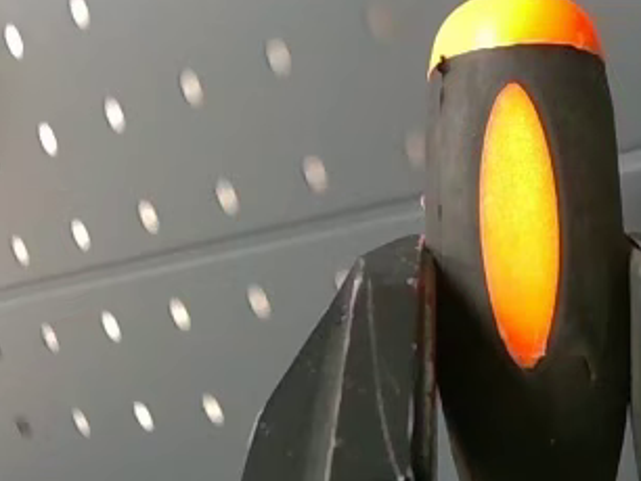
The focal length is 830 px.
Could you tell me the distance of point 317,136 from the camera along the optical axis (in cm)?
16.3

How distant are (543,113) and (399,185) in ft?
0.207

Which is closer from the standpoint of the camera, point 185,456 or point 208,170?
point 208,170

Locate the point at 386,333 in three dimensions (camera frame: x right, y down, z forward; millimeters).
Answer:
(6, 9, 80)

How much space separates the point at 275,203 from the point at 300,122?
0.019 metres

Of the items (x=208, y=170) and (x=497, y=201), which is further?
(x=208, y=170)

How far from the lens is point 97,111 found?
0.639 ft

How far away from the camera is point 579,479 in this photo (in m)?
0.090

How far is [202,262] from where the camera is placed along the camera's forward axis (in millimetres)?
191

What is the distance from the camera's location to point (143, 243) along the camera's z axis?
19.9 cm

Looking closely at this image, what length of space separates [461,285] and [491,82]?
0.024 m

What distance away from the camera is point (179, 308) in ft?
0.652

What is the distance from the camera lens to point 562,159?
0.093m

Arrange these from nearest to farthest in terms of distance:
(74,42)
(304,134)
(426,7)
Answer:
(426,7)
(304,134)
(74,42)

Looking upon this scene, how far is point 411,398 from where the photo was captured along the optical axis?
0.238ft

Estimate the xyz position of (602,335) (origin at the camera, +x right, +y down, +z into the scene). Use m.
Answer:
(0.031, 0.011, 0.090)

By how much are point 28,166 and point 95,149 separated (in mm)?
25

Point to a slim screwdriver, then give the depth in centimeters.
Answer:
(514,235), 9.1 centimeters
